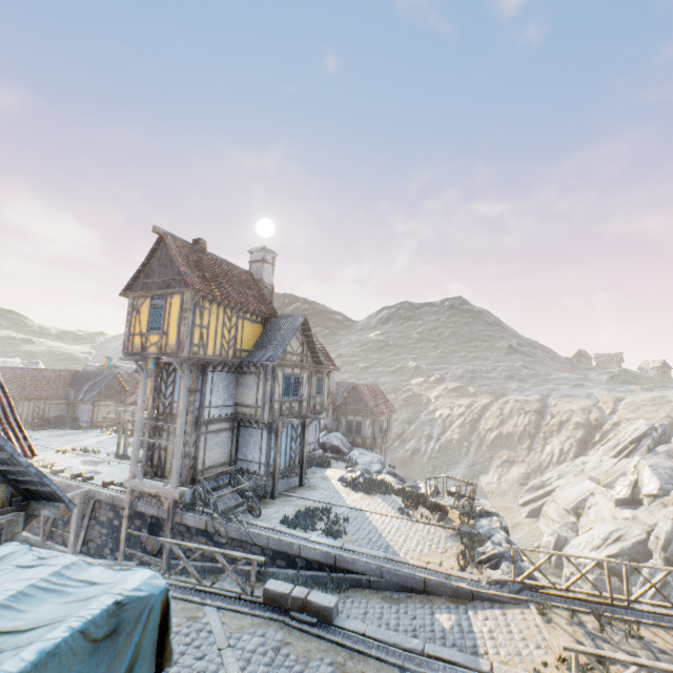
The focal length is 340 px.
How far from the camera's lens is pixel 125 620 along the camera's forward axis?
4539 millimetres

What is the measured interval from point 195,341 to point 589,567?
53.6 ft

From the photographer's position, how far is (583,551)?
26922 mm

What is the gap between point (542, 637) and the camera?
8.53 m

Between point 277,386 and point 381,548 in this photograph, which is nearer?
point 381,548

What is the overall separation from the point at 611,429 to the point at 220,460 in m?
55.6

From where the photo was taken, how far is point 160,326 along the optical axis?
51.0 feet

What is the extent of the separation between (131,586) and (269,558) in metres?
9.96

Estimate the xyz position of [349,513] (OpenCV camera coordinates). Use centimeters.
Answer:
(62, 840, 1596)

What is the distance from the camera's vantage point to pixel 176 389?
17.2m

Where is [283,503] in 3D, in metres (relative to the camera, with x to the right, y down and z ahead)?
(-2.67, 8.37, 16.91)

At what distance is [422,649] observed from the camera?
308 inches

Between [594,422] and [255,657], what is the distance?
202ft

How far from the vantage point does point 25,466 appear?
237 inches

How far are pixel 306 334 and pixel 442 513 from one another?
11.8m

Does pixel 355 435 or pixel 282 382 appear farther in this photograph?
pixel 355 435

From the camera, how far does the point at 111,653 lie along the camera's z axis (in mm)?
4281

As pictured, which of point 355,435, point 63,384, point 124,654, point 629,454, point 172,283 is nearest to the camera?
point 124,654

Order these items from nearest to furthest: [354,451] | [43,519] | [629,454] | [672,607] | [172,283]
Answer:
1. [672,607]
2. [172,283]
3. [43,519]
4. [354,451]
5. [629,454]

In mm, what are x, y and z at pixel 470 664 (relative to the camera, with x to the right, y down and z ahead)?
(2973, 7263, 7461)

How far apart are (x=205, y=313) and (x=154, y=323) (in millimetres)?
2402

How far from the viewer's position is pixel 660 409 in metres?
51.2

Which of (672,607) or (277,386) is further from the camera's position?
(277,386)
